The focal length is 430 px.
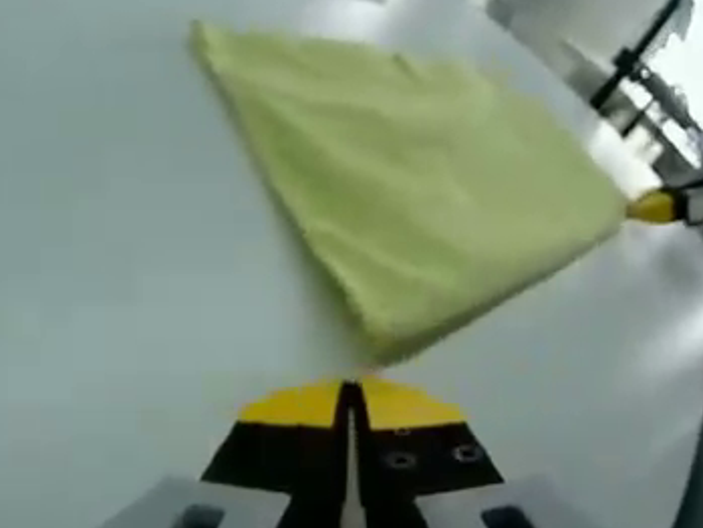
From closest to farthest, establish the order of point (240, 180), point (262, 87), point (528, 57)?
point (240, 180), point (262, 87), point (528, 57)

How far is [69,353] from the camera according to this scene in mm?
100

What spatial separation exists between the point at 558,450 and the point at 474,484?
11.5 centimetres

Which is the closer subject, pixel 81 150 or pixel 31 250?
pixel 31 250

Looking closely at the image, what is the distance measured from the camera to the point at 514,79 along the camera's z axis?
1.646 ft

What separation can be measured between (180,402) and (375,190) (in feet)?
0.418

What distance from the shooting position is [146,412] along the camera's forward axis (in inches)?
4.07

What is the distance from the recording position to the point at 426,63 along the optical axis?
1.150ft

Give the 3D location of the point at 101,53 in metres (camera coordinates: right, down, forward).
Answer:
(-0.131, -0.104, 0.175)

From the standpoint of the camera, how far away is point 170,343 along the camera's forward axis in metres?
0.119

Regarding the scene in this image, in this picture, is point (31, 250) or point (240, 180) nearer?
point (31, 250)

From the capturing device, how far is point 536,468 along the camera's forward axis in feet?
0.485

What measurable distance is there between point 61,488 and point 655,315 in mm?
373

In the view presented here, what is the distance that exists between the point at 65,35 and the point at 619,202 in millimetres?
488

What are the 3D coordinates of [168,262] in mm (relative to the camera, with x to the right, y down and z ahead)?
(-61, 1, 133)

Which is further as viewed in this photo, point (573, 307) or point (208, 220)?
point (573, 307)

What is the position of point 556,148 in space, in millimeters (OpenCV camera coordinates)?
(206, -109, 381)

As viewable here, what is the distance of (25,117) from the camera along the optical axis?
13.1 cm

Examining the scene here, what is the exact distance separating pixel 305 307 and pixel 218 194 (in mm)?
56

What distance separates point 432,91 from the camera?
31.2cm

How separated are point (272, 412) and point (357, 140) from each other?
0.514ft

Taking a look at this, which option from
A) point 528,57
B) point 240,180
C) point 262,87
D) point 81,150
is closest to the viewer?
point 81,150

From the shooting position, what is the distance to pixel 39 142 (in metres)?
0.130
